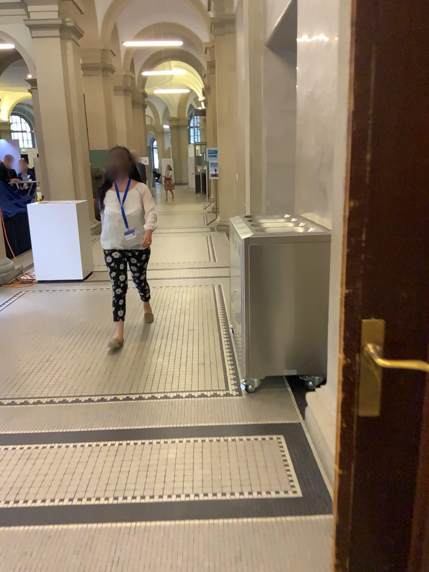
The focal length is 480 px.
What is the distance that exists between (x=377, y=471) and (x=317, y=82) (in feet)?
8.84

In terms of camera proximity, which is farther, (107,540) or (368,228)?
(107,540)

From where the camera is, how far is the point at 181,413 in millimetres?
2822

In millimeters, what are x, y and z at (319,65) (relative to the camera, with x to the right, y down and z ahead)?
(662, -1342, 2971)

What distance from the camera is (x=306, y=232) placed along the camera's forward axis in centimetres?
282

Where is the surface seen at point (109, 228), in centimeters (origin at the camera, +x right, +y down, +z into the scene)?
(-86, -43, 393)

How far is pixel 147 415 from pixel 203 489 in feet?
2.50

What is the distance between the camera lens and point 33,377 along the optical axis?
3350 millimetres

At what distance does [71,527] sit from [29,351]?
2.15m

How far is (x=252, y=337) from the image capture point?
9.34 ft

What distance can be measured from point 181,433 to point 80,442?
0.54 m

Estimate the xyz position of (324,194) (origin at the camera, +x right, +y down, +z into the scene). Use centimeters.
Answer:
(69, -53, 296)

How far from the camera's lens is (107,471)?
7.51ft

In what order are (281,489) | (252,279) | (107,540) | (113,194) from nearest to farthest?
(107,540) < (281,489) < (252,279) < (113,194)

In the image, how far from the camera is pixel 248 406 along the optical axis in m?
2.88

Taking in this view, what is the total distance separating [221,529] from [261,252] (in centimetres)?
148

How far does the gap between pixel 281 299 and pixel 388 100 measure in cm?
193

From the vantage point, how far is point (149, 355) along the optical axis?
370cm

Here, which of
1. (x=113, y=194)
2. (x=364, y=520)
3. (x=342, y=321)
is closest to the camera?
(x=342, y=321)

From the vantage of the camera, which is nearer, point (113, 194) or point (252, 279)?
point (252, 279)

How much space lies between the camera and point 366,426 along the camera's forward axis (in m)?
1.08

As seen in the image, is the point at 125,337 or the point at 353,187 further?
the point at 125,337

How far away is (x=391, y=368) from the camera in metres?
1.07
